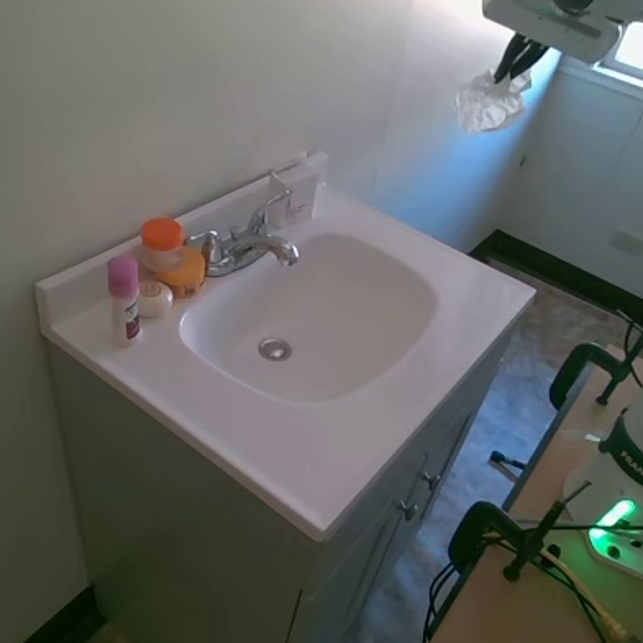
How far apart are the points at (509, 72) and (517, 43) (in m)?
0.054
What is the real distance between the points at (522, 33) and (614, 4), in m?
0.206
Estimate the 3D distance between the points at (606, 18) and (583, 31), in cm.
4.2
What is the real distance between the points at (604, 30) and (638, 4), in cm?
17.8
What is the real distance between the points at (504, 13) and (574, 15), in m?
0.092
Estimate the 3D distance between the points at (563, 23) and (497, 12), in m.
0.093
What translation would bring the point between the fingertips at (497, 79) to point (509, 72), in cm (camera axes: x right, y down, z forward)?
0.9, 0.1, -2.7
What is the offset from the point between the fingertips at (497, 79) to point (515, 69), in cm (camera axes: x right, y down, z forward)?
1.7, 0.0, -3.5
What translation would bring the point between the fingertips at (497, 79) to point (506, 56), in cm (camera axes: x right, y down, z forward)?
0.0, -1.7, -4.2
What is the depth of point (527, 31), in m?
0.917
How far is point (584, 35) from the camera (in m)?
0.909
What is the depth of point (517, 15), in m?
0.896
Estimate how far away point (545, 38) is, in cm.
92.2
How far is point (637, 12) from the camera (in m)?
0.744
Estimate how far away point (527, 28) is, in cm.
91.2
